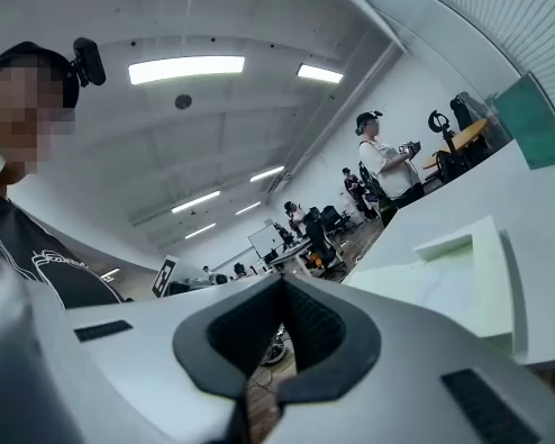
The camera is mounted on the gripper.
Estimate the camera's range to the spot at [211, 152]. approx. 4078 mm
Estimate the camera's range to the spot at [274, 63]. approx. 2489 mm
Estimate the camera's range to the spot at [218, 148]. approx. 4093 mm
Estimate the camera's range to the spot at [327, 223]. approx. 5380 mm
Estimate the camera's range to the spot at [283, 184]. approx. 7156 mm
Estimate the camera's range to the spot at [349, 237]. approx. 4381 mm
